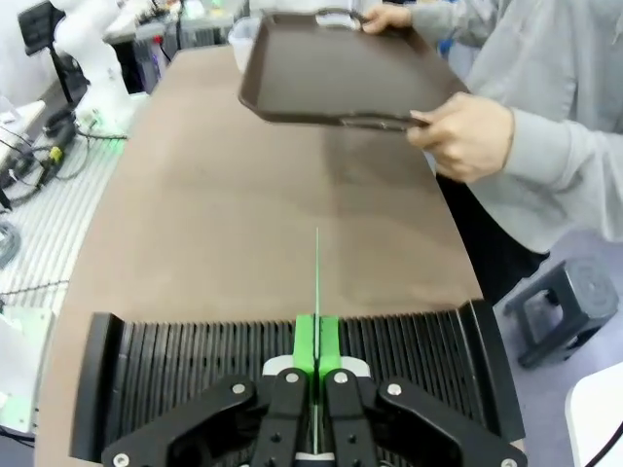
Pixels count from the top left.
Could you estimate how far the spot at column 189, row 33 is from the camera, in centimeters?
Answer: That's 172.4 cm.
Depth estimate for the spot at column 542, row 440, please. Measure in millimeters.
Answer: 1005 mm, roughly.
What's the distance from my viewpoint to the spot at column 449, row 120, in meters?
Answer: Approximately 0.324 m.
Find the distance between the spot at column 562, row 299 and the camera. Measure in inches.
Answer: Looks like 41.5 in.
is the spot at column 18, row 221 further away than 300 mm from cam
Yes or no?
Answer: yes
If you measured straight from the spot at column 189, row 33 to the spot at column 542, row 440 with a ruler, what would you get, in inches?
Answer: It's about 105.9 in.
